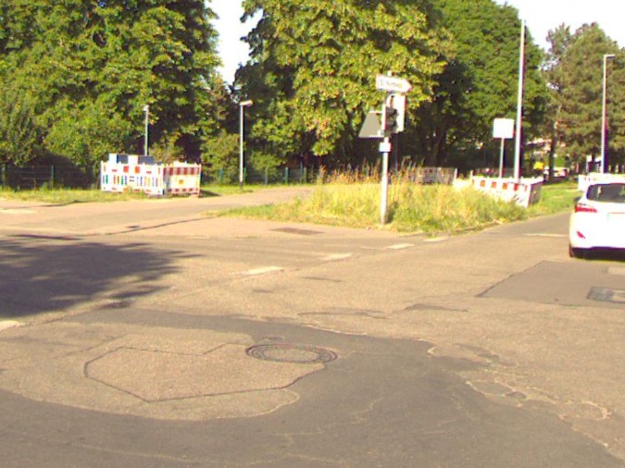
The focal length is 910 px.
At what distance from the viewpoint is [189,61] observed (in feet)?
138

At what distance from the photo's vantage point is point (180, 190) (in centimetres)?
2958

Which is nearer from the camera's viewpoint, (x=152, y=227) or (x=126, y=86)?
(x=152, y=227)

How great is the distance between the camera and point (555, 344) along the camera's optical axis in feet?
26.8

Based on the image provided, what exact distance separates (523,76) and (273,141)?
26.7 m

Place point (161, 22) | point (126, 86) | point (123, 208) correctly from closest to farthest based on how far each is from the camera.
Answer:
1. point (123, 208)
2. point (161, 22)
3. point (126, 86)

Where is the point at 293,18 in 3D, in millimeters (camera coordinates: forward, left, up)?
(56095, 1158, 12619)

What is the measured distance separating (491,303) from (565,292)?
1.41m

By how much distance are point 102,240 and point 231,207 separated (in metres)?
9.17

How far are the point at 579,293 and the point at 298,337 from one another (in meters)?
4.89

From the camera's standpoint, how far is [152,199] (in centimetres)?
2471

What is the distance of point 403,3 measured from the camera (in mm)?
57015

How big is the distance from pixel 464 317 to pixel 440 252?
6.35 m

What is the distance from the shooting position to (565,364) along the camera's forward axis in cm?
740

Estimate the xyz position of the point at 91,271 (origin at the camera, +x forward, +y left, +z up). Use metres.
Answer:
(10.57, 2.60, -0.44)

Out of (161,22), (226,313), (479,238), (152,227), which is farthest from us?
(161,22)

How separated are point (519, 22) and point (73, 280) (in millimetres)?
66151

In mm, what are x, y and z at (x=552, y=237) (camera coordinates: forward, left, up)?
(20279, -4748, -36)

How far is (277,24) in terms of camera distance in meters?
53.9

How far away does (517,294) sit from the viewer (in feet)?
36.2

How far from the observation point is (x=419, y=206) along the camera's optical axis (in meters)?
23.3

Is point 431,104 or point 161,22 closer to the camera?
point 161,22

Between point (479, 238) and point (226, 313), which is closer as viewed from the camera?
point (226, 313)
